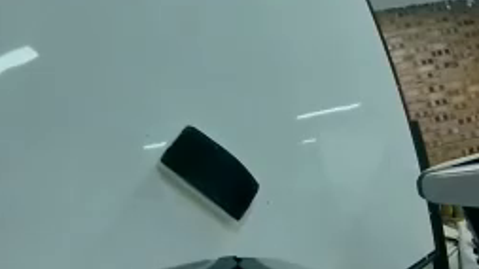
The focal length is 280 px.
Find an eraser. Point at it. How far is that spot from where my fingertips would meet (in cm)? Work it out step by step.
Where the fingertips would meet: at (258, 256), depth ≈ 11.0 cm
Eraser: at (211, 173), depth ≈ 32.8 cm
Ahead = object depth − fingertip depth = 32.8 − 11.0 = 21.8 cm
Right of the fingertips ≈ -4.0 cm
Down from the fingertips ≈ 0.3 cm
Straight-line distance = √(ahead² + right² + down²) = √(21.8² + (-4.0)² + 0.3²) = 22.2 cm
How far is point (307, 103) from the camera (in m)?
0.479
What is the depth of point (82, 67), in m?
0.300
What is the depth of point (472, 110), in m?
2.315
